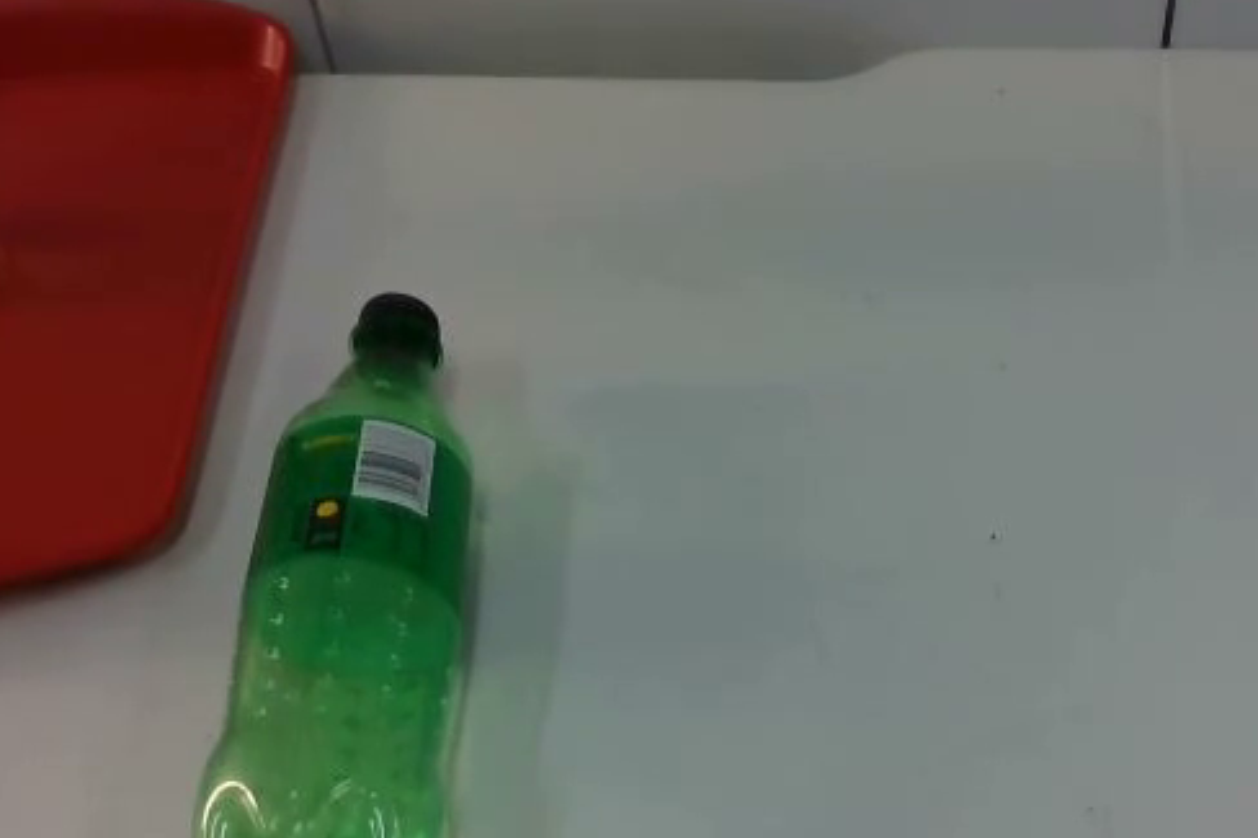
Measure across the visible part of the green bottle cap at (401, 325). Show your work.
Actual size ≈ 2.7 cm
Opposite edges: (359, 319), (438, 332)
Size in pixels = √((438 - 359)² + (332 - 319)²) = 80 px
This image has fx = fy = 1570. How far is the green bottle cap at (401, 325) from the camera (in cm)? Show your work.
Depth = focal length × actual size / size in pixels = 1570 × 2.7 / 80 = 53.0 cm
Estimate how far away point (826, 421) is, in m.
0.574
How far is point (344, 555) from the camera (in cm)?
45.9
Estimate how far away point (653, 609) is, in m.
0.519
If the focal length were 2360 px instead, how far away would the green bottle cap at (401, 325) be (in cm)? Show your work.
Depth = focal length × actual size / size in pixels = 2360 × 2.7 / 80 = 79.7 cm
